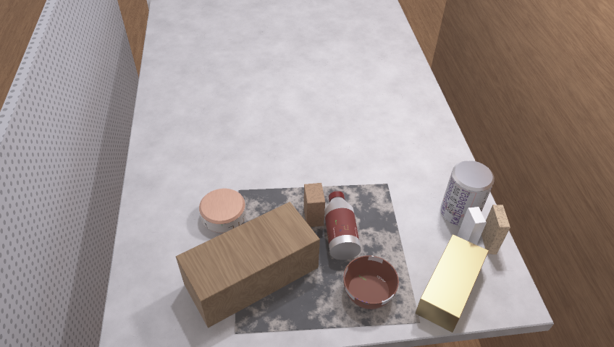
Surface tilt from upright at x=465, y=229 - 0°
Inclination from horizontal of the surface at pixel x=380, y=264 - 80°
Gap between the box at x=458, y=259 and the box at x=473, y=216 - 9 millimeters
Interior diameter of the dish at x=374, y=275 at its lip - 88 millimeters
